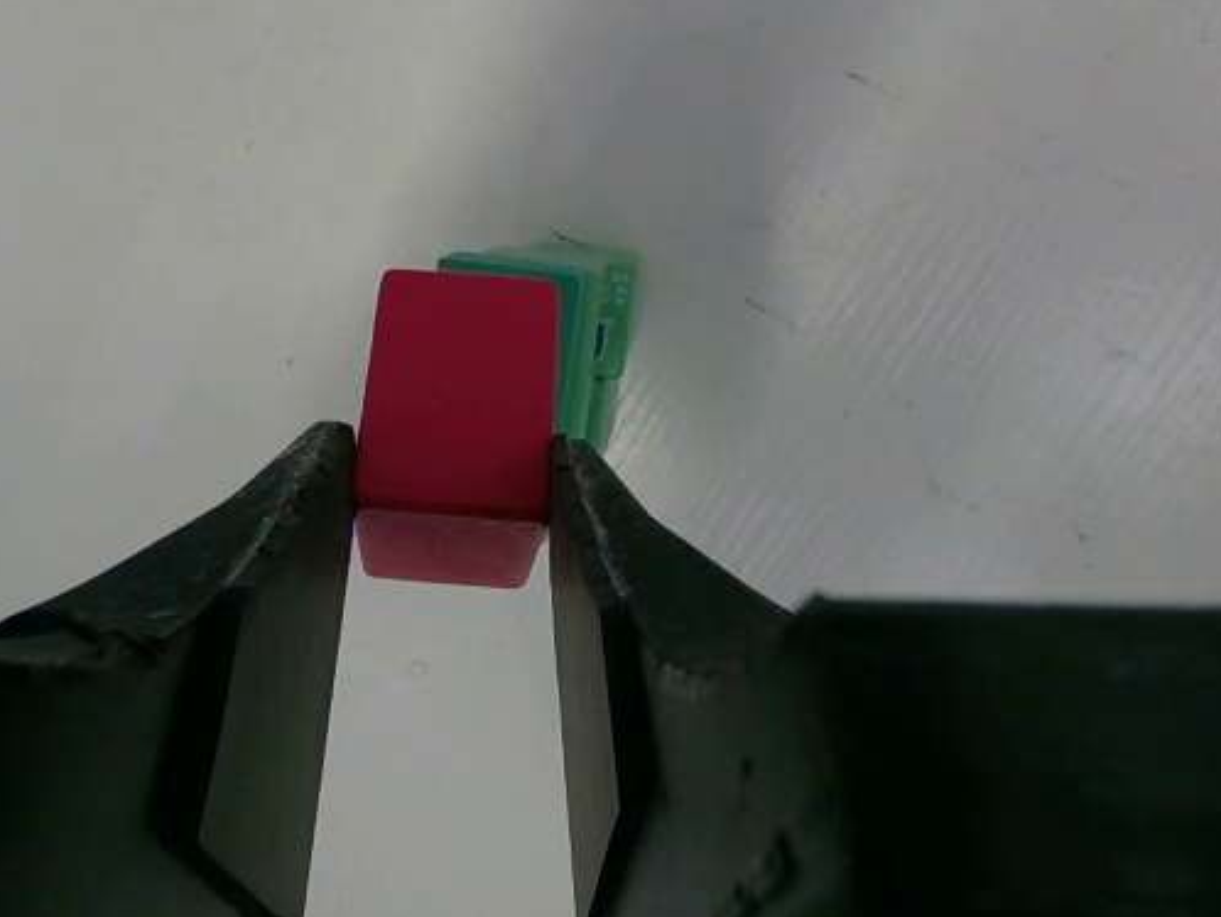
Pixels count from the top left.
Prompt: Is the red block located at (459, 388) over 2 in across? Write 1 for yes and 0 for no.
Response: 0

Prompt: Hey, how would you shift the red block located at (459, 388) so it ends up where the green block located at (597, 278) is? Use the camera's left/right, up/down and forward/back.
Response: right by 1.1 in, then up by 0.9 in, then forward by 2.8 in

